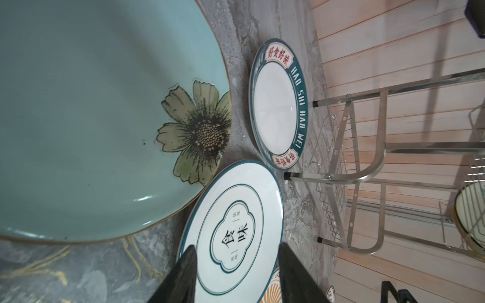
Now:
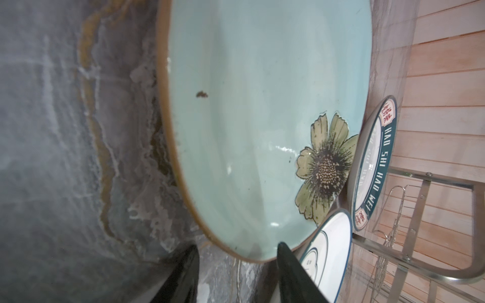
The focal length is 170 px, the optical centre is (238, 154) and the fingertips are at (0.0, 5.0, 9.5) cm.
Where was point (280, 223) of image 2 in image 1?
[154, 194]
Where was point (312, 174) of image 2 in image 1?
[189, 143]
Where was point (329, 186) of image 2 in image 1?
[213, 147]
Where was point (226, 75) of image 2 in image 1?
out of view
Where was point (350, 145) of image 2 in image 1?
[224, 104]
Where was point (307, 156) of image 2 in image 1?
[173, 131]
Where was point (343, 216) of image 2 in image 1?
[250, 165]
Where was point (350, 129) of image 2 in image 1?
[219, 90]
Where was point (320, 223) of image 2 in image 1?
[208, 181]
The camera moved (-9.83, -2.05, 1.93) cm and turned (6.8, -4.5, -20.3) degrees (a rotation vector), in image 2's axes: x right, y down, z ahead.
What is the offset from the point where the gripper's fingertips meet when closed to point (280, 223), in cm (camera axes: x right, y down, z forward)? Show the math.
Same point in image 1: (154, 194)
Lens distortion: small
Corrected for the turn = (154, 194) rotated by (-6.8, 4.5, 20.3) degrees = (156, 184)
Disparity in x = 156 - 280 = -124 px
Pixels from centre = 156 - 238 = -82 px
Depth = (focal length * move right - pixels from centre * move ahead) / disparity = (170 * (-9.83) - (-82) * 1.93) / (-124) = (-1671.1 - (-158.26)) / (-124) = -1512.84 / (-124) = 12.2 cm
Right of the camera ~ 3.0 cm
Down from the camera ~ 4.6 cm
From the fingertips = (right, down, depth) - fingertips = (3.0, 4.6, 12.2) - (0.0, 5.0, 9.5) = (3.0, -0.4, 2.7) cm
Between the fingers? no
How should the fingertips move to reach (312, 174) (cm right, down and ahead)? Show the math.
Same point in image 1: (189, 143)
Lens distortion: small
Corrected for the turn = (189, 143) rotated by (-6.8, 4.5, 20.3) degrees = (206, 149)
Disparity in x = 206 - 312 = -106 px
Pixels from centre = 206 - 238 = -32 px
Depth = (focal length * move right - pixels from centre * move ahead) / disparity = (170 * (-9.83) - (-32) * 1.93) / (-106) = (-1671.1 - (-61.76)) / (-106) = -1609.34 / (-106) = 15.2 cm
Right of the camera ~ 6.6 cm
Down from the camera ~ 1.6 cm
From the fingertips = (right, down, depth) - fingertips = (6.6, 1.6, 15.2) - (0.0, 5.0, 9.5) = (6.6, -3.4, 5.7) cm
Between the fingers? no
